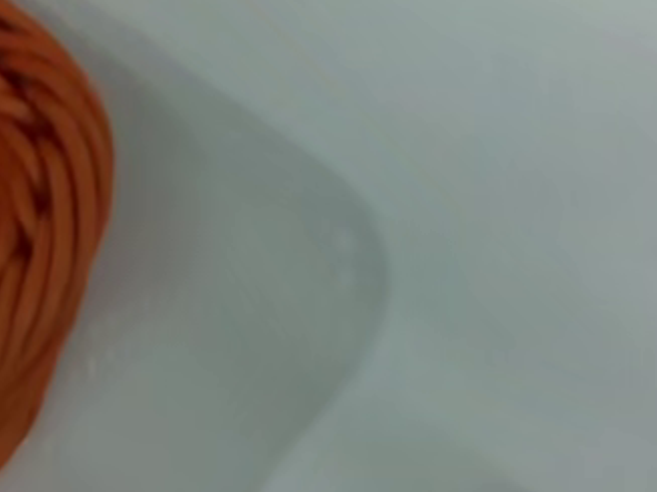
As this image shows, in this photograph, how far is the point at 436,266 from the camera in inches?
10.21

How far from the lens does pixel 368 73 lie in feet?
0.928

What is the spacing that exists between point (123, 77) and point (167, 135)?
2.1 centimetres

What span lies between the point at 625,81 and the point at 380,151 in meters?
0.054

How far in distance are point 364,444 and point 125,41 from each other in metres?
0.118

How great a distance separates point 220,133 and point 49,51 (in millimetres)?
96

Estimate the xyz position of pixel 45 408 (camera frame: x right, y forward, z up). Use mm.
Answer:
(-60, 255, -35)

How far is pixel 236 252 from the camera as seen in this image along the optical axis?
266mm

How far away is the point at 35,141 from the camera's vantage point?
0.595 ft

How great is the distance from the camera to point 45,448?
0.823 feet

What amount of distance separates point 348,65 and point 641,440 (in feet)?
0.352

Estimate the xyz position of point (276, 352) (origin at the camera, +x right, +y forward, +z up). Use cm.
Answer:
(-1.1, 25.5, -2.2)

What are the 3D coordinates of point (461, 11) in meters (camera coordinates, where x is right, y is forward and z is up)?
(0.030, 0.287, 0.054)

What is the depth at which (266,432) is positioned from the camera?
247 mm

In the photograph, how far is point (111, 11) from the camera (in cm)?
30.0

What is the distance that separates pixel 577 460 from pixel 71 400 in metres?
0.104

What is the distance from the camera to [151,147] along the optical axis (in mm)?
281

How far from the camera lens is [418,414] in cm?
24.5
